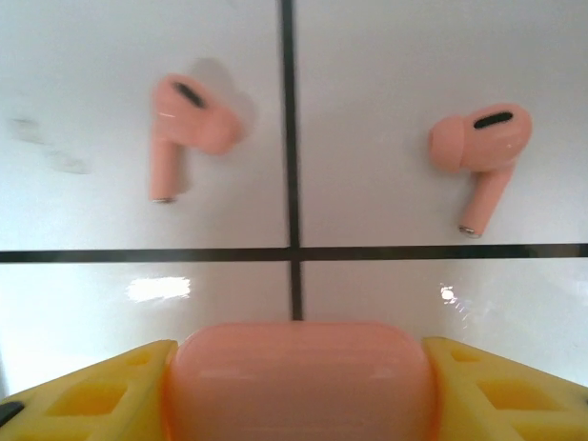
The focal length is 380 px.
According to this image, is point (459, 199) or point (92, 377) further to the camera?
point (459, 199)

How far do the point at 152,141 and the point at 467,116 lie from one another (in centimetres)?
7.8

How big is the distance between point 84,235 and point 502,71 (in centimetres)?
12.1

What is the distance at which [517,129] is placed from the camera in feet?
0.271

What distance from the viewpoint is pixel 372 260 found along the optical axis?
10.5 centimetres

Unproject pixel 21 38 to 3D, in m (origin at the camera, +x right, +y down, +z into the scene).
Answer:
(-0.071, -0.048, 0.097)

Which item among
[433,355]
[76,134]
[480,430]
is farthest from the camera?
[76,134]

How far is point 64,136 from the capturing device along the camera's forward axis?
10.3cm

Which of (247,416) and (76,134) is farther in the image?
(76,134)

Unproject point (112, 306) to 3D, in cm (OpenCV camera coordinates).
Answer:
(-5.5, 2.6, 11.3)

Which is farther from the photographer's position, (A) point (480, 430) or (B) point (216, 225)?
(B) point (216, 225)

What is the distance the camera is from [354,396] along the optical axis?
0.074 m

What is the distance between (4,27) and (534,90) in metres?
0.136

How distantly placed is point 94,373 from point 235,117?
0.066 meters

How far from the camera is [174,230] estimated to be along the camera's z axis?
107 mm

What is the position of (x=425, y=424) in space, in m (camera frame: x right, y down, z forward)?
(0.027, 0.042, 0.076)

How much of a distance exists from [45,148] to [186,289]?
0.056 metres

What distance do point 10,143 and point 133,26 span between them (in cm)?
4.9

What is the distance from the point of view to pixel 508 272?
10.3cm

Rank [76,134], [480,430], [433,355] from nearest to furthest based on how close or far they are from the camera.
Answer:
[480,430] < [433,355] < [76,134]

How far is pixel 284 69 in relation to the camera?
9.5cm

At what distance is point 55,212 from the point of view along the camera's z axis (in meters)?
0.108

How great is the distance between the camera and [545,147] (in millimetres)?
95
